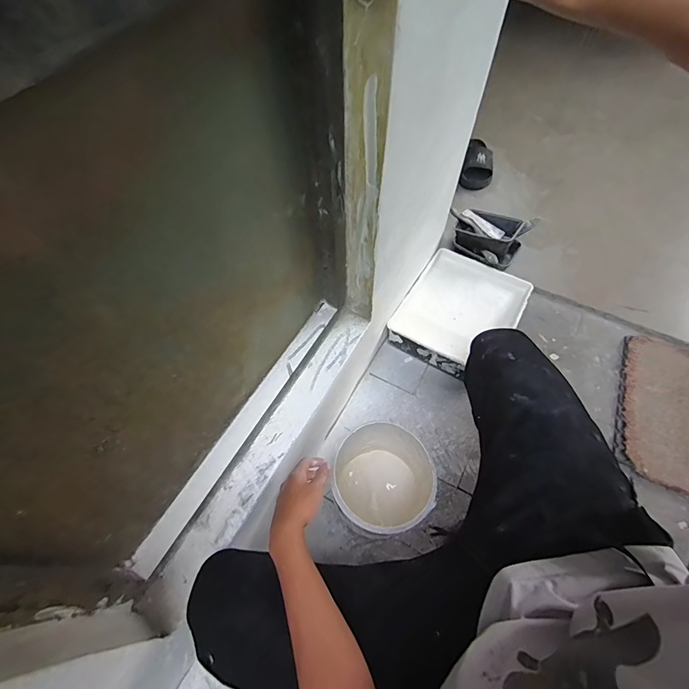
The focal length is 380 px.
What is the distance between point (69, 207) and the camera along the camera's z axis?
10.45 inches

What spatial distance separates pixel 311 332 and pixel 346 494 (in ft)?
1.206

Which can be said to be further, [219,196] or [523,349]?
[523,349]

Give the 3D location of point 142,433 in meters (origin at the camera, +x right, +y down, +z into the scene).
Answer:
(-0.231, 0.102, 0.437)

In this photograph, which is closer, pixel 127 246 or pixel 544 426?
pixel 127 246

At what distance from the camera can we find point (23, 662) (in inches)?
13.28

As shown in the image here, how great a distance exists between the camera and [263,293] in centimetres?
55.1

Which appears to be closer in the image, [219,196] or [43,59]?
[43,59]

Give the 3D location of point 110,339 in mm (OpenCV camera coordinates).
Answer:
(-209, -4, 342)

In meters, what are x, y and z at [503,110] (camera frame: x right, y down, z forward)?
(0.598, -0.877, 1.437)

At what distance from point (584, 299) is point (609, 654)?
1.016 meters

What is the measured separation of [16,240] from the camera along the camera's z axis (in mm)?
243

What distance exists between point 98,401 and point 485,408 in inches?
20.51

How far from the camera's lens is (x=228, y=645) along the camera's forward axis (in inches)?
18.14

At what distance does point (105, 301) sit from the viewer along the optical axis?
31.8 cm

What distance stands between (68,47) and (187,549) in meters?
0.603

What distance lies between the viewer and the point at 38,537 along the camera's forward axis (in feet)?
1.204

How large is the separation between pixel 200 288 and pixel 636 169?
1938mm

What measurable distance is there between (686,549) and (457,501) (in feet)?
1.528

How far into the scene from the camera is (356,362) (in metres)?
0.936

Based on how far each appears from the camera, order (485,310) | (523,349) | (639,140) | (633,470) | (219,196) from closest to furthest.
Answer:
(219,196), (523,349), (633,470), (485,310), (639,140)

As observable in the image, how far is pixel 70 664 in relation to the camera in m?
0.340

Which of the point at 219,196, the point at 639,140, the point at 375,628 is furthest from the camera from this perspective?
the point at 639,140
